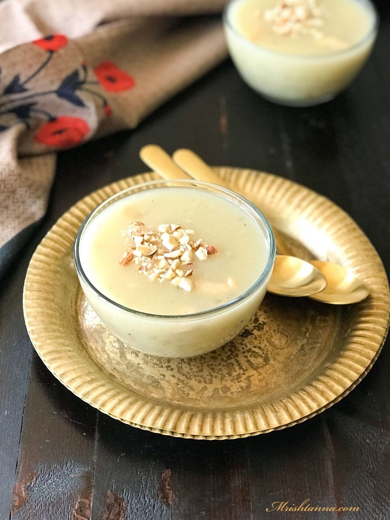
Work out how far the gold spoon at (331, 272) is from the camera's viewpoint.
48.6 centimetres

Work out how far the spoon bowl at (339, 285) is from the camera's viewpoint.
47.8 centimetres

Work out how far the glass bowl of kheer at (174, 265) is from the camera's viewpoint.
42.4 centimetres

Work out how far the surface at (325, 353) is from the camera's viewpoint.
45.5 centimetres

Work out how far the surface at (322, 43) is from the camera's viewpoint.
61.1 centimetres

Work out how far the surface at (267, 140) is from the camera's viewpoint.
62.6 centimetres

